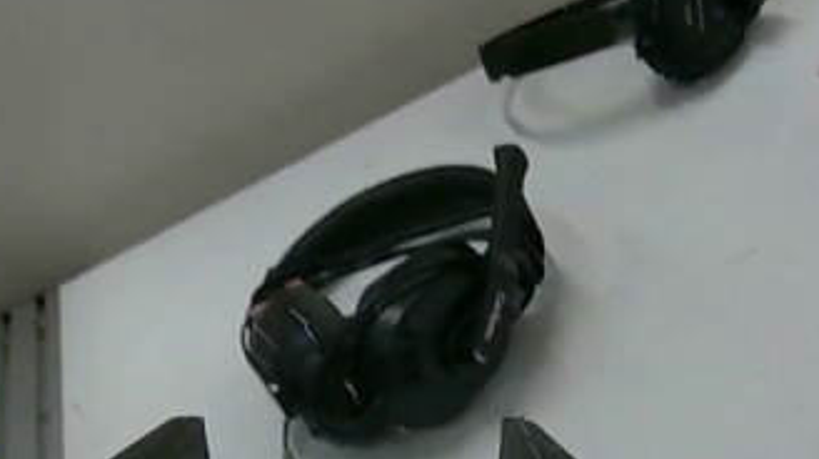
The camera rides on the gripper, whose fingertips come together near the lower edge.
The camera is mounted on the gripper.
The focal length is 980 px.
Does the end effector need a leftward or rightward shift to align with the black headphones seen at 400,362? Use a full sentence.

Aligning the TCP with the black headphones seen at 400,362 requires a shift to the right.

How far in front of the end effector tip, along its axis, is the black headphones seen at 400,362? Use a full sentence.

Looking down the gripper's axis, the fingertips are behind the black headphones seen at 400,362 by 7.2 inches.

